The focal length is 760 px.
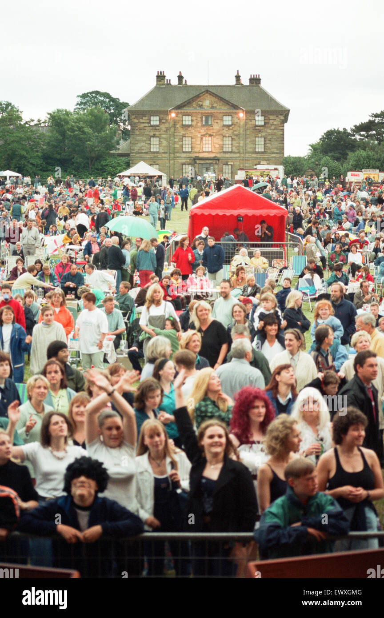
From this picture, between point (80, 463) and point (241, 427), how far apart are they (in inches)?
53.1

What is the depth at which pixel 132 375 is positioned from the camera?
4.96m

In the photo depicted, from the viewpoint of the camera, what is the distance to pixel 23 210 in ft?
89.1

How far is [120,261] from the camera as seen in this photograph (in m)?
15.0

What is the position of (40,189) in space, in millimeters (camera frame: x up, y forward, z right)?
(6410, 40719, -8152)

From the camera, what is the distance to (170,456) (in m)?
4.81

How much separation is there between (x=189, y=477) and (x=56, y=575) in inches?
46.9

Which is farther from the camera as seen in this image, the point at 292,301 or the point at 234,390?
the point at 292,301

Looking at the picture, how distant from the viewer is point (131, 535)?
413 centimetres

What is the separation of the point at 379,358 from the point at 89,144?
6365cm

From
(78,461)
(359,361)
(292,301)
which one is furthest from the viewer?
(292,301)

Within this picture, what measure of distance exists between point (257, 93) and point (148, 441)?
2993 inches

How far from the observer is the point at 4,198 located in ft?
111

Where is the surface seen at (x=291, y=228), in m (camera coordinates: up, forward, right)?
(2.91, 27.34, 3.60)

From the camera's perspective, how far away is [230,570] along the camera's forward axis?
13.7 feet

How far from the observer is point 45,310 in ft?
28.1

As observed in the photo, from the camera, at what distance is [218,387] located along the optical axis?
5699mm

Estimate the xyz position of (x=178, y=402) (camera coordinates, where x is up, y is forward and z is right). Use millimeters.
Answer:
(-636, 5152, -95)

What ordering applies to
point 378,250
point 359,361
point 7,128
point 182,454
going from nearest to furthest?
point 182,454
point 359,361
point 378,250
point 7,128

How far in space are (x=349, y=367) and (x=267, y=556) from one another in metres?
3.15

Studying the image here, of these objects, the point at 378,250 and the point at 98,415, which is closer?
the point at 98,415

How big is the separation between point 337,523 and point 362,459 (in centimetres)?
78

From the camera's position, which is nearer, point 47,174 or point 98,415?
point 98,415
